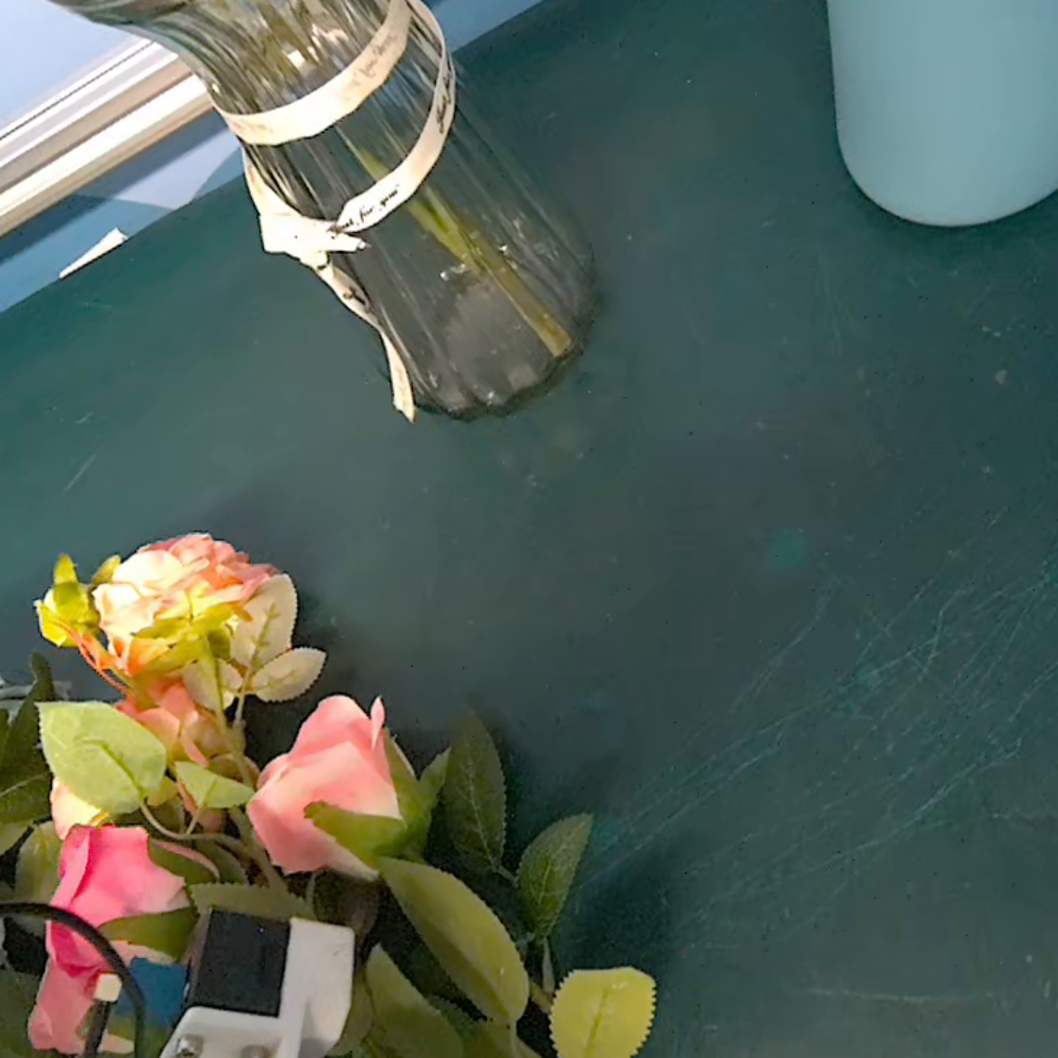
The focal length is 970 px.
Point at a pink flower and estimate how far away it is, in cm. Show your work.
Pixel: (339, 768)
Endpoints: (260, 780), (394, 791)
Size in the image = √((394 − 260)² + (791 − 780)²) = 134 px
Actual size ≈ 4.8 cm
Distance = focal length × actual size ÷ size in the image = 970 × 4.8 ÷ 134 = 34.7 cm
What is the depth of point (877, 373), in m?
0.376
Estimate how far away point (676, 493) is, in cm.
39.0
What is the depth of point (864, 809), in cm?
32.7
